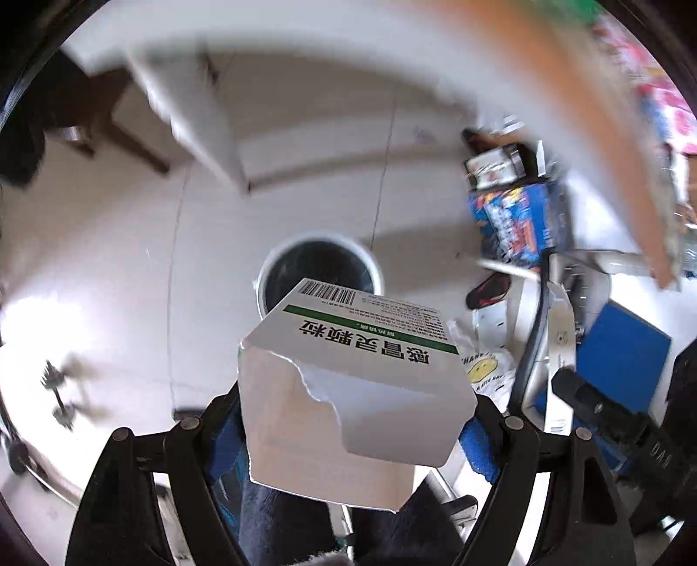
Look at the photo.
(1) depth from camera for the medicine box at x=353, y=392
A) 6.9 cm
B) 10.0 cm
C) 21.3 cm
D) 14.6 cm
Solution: A
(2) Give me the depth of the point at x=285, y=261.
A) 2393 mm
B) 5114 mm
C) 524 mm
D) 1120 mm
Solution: C
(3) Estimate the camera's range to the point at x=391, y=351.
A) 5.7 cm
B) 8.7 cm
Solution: B
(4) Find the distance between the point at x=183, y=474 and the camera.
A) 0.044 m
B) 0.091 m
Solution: A
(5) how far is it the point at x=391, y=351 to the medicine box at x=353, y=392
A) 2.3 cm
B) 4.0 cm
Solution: A
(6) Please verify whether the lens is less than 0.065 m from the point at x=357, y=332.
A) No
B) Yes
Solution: A
